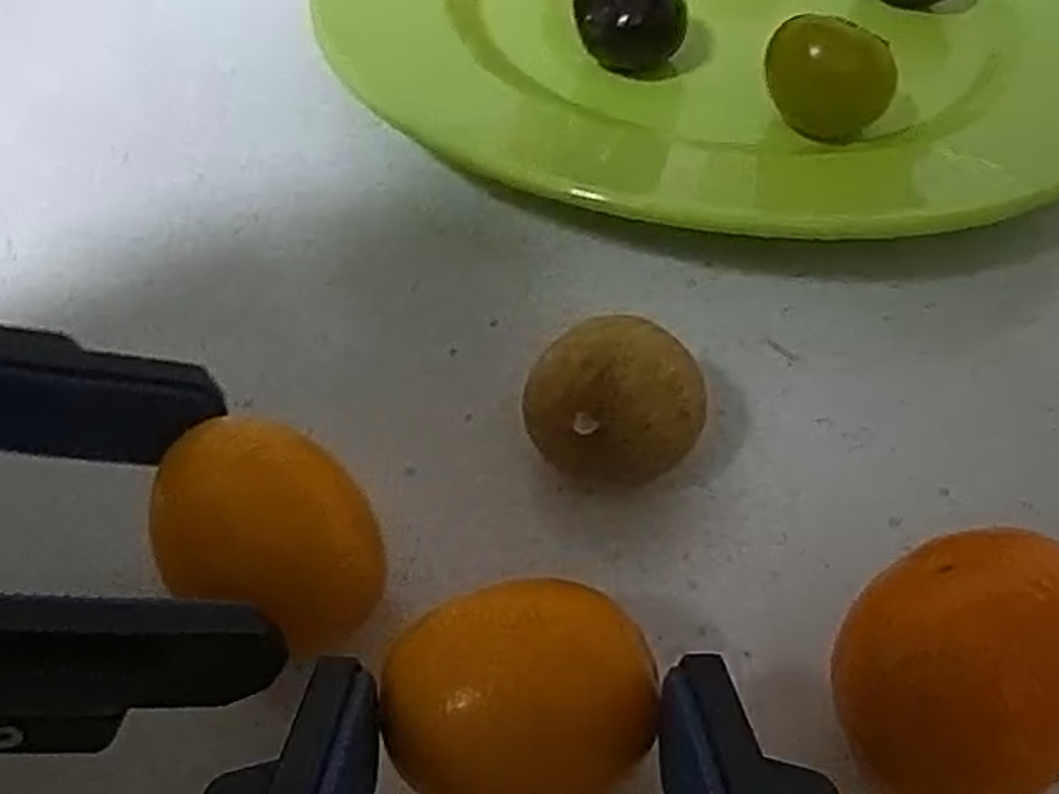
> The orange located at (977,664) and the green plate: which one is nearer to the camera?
the orange
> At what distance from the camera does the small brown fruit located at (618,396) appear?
15.4cm
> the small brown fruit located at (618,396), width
2.7cm
